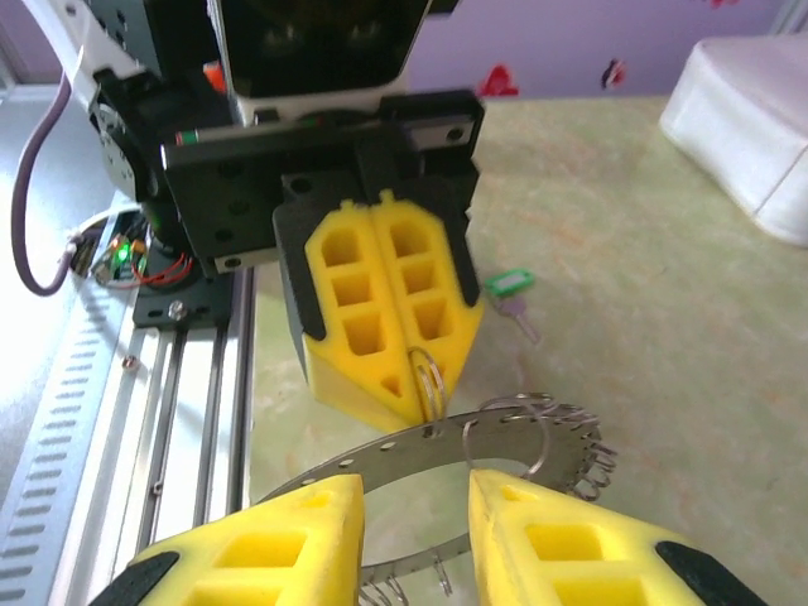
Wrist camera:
Would lining up on the green-headed key at (x=508, y=287) mean heading right?
yes
how much further forward from the jaw tips to the green-headed key at (x=508, y=287)
approx. 12.2 inches
